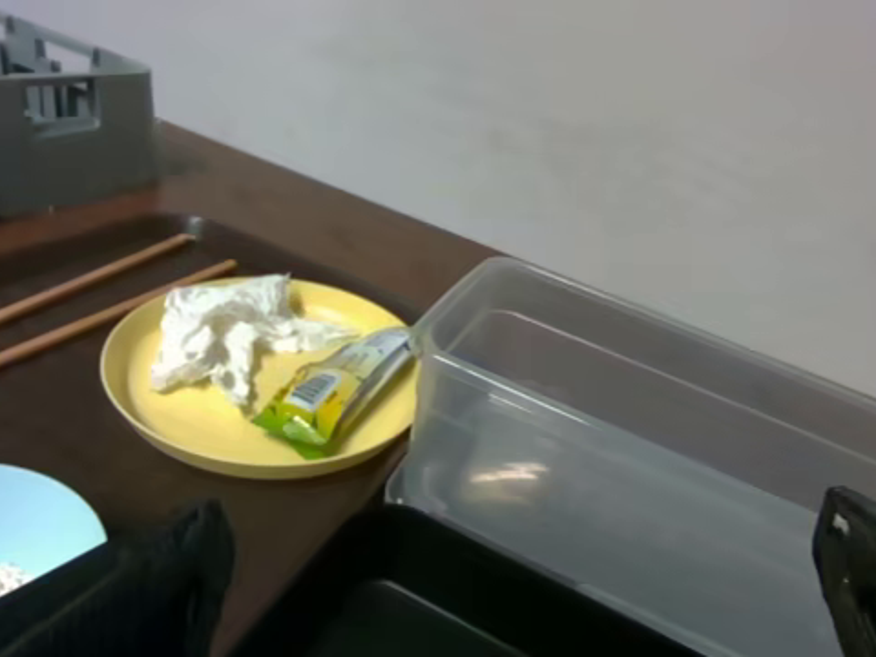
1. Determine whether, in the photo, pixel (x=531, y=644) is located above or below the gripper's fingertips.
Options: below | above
below
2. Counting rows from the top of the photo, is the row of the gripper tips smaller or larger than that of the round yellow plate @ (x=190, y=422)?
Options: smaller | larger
larger
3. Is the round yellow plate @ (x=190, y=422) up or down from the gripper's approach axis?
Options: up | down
down
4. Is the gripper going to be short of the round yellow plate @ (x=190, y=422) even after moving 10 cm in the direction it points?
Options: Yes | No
Yes
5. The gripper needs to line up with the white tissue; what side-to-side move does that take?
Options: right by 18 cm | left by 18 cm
left by 18 cm
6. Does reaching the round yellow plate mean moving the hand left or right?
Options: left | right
left
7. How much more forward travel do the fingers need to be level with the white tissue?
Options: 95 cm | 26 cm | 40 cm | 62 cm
26 cm
